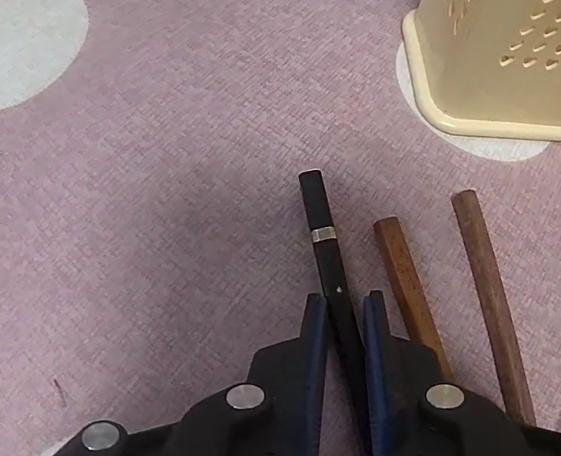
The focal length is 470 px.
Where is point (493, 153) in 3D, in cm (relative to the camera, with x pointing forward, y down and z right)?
(15.4, -2.6, 7.5)

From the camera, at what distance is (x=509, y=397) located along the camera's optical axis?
0.12 metres

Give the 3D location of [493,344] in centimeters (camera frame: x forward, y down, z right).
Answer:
(12.7, 3.6, 6.2)

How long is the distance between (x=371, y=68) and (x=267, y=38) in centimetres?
4.1

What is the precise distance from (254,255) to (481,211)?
0.07 meters

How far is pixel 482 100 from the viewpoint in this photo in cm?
14.2

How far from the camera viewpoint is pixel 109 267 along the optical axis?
0.13 meters

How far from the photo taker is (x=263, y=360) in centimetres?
9.6

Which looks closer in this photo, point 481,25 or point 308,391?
point 308,391

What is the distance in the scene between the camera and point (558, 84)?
130 mm

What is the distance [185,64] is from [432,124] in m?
0.09

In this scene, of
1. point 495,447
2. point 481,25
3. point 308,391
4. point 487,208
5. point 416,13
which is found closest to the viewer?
point 495,447

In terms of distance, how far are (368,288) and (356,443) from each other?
4.4 centimetres

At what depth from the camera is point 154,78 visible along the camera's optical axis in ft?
0.52

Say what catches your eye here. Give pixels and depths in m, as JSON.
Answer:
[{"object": "black chopstick", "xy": [320, 240], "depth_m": 0.136}, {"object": "pink tablecloth", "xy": [113, 171], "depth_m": 0.144}]

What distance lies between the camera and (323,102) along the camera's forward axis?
0.16m

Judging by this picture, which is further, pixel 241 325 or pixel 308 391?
pixel 241 325

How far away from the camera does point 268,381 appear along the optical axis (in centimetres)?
8.9
